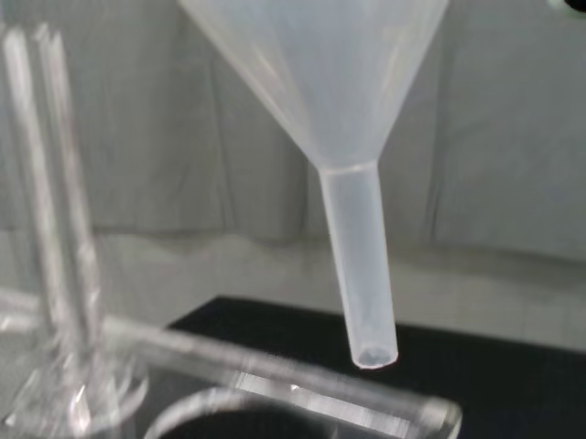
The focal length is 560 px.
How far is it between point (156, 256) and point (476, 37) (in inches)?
36.82

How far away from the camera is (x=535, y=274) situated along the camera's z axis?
40.45 inches

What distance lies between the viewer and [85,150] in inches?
52.22

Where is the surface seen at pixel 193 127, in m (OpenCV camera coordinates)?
(-0.217, -0.199, 1.195)

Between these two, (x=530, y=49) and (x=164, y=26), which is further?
(x=164, y=26)

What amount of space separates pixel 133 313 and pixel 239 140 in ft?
2.134

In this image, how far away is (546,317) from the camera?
1.052m

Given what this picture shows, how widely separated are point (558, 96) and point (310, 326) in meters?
0.501

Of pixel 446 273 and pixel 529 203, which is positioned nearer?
pixel 529 203

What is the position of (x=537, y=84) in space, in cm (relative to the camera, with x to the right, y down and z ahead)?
(35.6, -20.0, 83.0)

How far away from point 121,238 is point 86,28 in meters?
0.516

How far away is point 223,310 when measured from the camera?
0.712 m

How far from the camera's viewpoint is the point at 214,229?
4.239 feet

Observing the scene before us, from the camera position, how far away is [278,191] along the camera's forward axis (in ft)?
3.809

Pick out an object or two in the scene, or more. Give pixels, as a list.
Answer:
- post [46,230]

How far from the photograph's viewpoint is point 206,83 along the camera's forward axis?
1.145m

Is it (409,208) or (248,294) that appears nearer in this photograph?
(409,208)

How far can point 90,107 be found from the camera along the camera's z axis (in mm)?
1279
